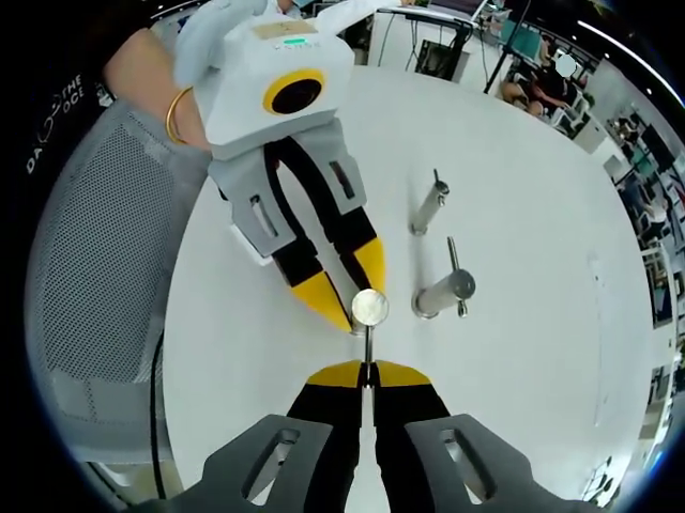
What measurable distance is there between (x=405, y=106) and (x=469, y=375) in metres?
0.380

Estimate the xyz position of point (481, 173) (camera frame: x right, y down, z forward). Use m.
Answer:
(0.167, -0.117, 0.256)

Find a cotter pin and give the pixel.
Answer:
[366, 344]

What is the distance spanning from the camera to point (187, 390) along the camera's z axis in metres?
0.137

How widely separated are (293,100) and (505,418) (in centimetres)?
29.3

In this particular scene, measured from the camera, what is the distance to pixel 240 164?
0.341ft

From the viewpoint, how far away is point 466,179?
24.8 cm

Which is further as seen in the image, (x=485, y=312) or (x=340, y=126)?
(x=485, y=312)

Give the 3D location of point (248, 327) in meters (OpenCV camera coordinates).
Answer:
(-0.089, 0.055, 0.167)

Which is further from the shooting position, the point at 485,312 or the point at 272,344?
the point at 485,312

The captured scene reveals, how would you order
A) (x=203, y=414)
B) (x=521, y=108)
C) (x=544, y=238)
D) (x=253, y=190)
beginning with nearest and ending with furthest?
(x=253, y=190) → (x=203, y=414) → (x=544, y=238) → (x=521, y=108)

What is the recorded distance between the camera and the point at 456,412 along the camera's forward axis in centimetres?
15.1

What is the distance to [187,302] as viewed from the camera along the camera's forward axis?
0.167m

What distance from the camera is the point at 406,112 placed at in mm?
293

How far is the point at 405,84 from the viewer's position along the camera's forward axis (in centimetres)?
34.0

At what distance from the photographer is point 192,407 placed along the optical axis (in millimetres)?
131

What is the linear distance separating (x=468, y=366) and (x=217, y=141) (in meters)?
0.236

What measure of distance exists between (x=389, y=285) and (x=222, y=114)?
0.555ft
